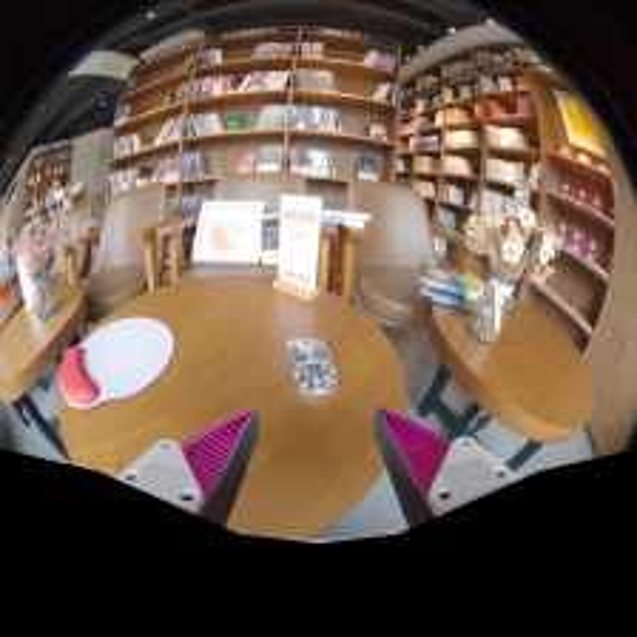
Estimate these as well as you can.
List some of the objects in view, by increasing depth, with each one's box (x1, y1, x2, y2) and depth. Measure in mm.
- white mouse pad: [60, 318, 173, 410]; 315 mm
- glass flower vase: [466, 264, 523, 344]; 436 mm
- white sign stand: [273, 196, 321, 301]; 504 mm
- book: [418, 262, 483, 304]; 623 mm
- brown leather chair: [80, 182, 168, 318]; 862 mm
- brown leather chair: [347, 179, 438, 327]; 967 mm
- framed picture: [193, 202, 264, 264]; 996 mm
- book: [262, 213, 279, 264]; 1015 mm
- brown leather chair: [179, 173, 307, 282]; 1038 mm
- book: [228, 117, 245, 131]; 1547 mm
- book: [370, 119, 387, 142]; 1580 mm
- book: [256, 145, 284, 173]; 1630 mm
- book: [236, 151, 256, 173]; 1812 mm
- book: [358, 156, 381, 182]; 1818 mm

